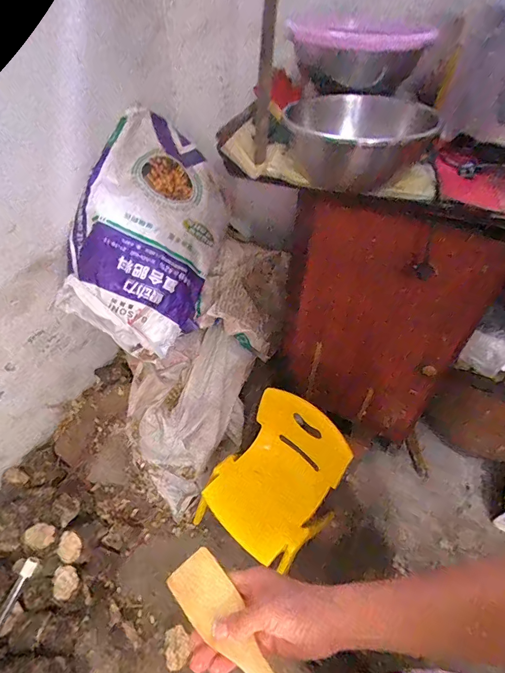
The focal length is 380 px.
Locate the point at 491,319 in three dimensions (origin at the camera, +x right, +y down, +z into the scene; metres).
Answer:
(0.636, -0.045, 1.007)

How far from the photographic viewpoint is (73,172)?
3.366 feet

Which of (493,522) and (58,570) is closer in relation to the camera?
(58,570)

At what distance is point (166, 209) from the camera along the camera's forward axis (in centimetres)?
111.5

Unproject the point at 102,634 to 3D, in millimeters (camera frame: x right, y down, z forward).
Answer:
(-391, 773, 983)

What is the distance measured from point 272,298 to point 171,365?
41.8 centimetres

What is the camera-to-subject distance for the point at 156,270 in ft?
3.531

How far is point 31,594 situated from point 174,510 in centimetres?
41.6

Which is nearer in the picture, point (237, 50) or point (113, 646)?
point (113, 646)

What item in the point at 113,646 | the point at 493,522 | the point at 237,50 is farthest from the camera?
the point at 493,522

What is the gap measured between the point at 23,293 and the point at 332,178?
84.1cm

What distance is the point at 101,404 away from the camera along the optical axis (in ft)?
4.324

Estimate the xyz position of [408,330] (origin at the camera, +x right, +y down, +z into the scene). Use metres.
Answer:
(0.444, -0.018, 1.080)

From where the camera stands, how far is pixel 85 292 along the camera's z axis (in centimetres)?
98.8

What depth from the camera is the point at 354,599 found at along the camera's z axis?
0.363m

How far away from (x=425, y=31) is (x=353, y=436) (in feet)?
3.834

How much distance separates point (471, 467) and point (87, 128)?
159.9 cm

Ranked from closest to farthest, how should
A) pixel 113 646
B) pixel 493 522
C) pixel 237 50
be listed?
pixel 113 646, pixel 237 50, pixel 493 522

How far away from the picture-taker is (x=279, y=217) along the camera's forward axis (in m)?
1.364

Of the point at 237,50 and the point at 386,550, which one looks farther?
the point at 386,550

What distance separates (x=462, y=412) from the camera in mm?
1226

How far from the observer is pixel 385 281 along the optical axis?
968 mm

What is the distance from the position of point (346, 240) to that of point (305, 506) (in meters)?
0.707
